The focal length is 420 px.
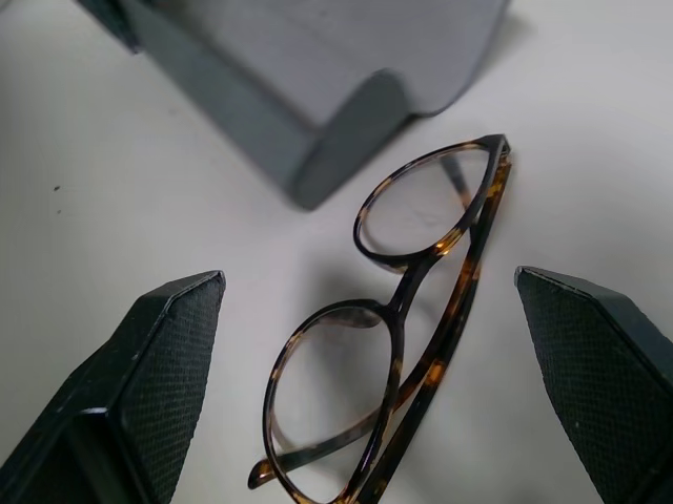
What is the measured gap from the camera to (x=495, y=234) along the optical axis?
14.6 cm

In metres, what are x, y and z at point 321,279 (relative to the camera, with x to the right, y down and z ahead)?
(-0.003, 0.010, 0.152)

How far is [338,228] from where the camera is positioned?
0.527 ft

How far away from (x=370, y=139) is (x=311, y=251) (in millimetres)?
51

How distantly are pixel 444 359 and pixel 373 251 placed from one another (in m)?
0.047

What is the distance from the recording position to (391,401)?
4.60 inches

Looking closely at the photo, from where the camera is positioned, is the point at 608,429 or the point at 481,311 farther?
the point at 481,311

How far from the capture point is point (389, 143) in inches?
6.82

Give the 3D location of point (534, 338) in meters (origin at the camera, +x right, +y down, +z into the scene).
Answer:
(0.047, 0.020, 0.094)

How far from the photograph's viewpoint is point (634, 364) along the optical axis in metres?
0.062

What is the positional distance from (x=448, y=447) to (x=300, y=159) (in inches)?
4.13

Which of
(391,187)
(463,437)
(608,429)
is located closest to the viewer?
(608,429)

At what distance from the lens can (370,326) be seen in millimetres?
140

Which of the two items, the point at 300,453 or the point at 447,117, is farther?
the point at 447,117

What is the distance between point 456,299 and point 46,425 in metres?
0.110

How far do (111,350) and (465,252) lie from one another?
117mm

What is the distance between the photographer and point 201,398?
85mm

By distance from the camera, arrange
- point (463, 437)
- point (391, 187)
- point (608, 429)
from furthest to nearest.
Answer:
point (391, 187)
point (463, 437)
point (608, 429)

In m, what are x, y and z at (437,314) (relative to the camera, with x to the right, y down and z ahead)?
(0.036, 0.021, 0.138)

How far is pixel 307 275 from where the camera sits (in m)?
0.154

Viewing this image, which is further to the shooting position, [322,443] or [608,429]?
[322,443]

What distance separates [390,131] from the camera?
0.172 metres

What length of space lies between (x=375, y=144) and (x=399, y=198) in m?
0.026
